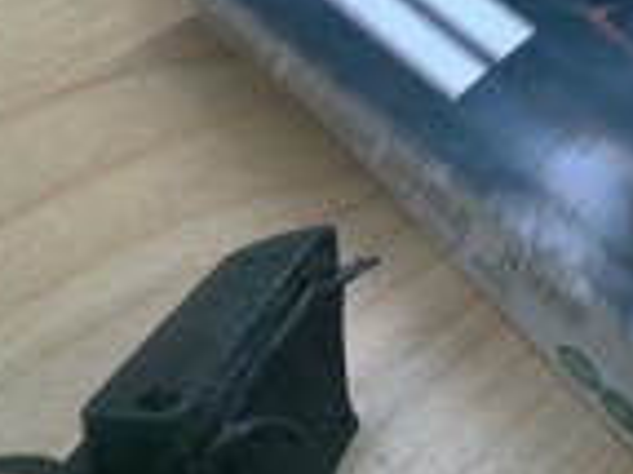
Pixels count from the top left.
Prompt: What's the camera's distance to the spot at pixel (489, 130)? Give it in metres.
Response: 0.110 m

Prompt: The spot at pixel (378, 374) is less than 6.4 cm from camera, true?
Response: No

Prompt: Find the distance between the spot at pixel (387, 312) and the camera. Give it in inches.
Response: 5.0 in

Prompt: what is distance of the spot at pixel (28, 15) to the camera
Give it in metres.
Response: 0.150 m

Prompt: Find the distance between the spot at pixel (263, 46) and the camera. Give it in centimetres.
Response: 12.3 cm

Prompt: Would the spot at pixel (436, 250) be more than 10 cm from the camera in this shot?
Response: Yes

